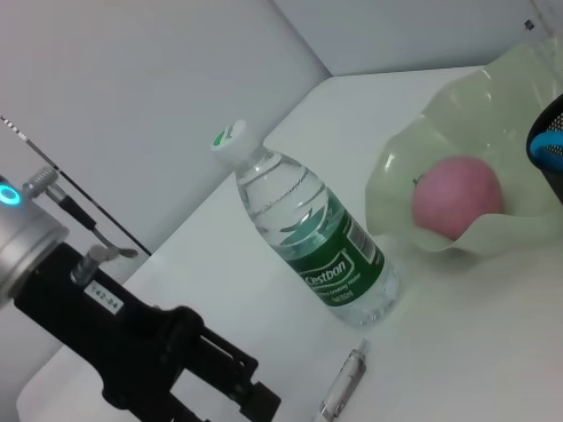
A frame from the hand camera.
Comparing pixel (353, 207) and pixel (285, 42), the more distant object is pixel (285, 42).
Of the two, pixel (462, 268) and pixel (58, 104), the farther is pixel (58, 104).
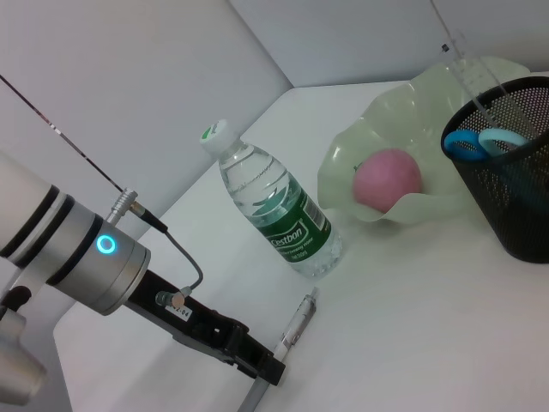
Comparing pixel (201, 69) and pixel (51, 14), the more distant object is pixel (201, 69).
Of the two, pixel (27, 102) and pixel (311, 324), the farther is pixel (27, 102).
